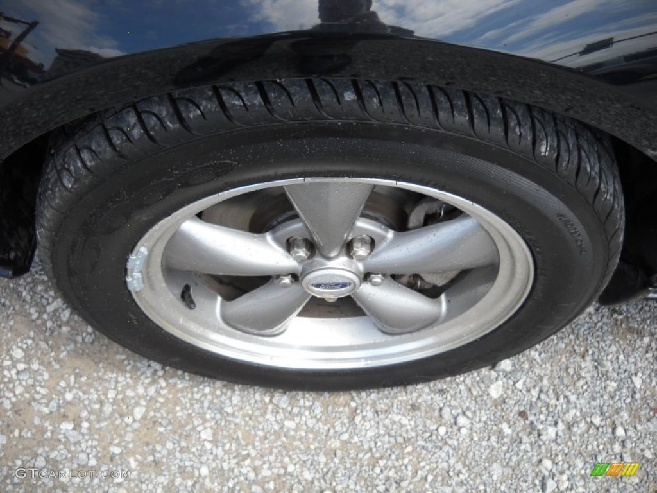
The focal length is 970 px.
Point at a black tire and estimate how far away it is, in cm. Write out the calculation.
Location: (328, 142)
Edges: (41, 197), (620, 197)
Apparent size = 620 - 41 = 579 px
True size ≈ 56.8 cm
Distance = focal length * true size / apparent size = 970 * 56.8 / 579 = 95.2 cm
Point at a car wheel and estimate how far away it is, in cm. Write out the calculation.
Location: (329, 228)
Edges: (37, 228), (621, 228)
Apparent size = 621 - 37 = 584 px
True size ≈ 63.1 cm
Distance = focal length * true size / apparent size = 970 * 63.1 / 584 = 104.8 cm
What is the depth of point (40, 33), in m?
0.850
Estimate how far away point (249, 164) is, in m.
0.941
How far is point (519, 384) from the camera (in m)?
1.325
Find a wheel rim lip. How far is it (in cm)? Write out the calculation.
Location: (341, 355)
Edges: (137, 302), (528, 293)
Apparent size = sqrt((528 - 137)^2 + (302 - 293)^2) = 391 px
True size ≈ 48.0 cm
Distance = focal length * true size / apparent size = 970 * 48.0 / 391 = 119.1 cm
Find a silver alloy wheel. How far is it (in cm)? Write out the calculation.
Location: (330, 273)
Edges: (130, 280), (530, 276)
Apparent size = sqrt((530 - 130)^2 + (280 - 276)^2) = 400 px
True size ≈ 47.3 cm
Distance = focal length * true size / apparent size = 970 * 47.3 / 400 = 114.7 cm
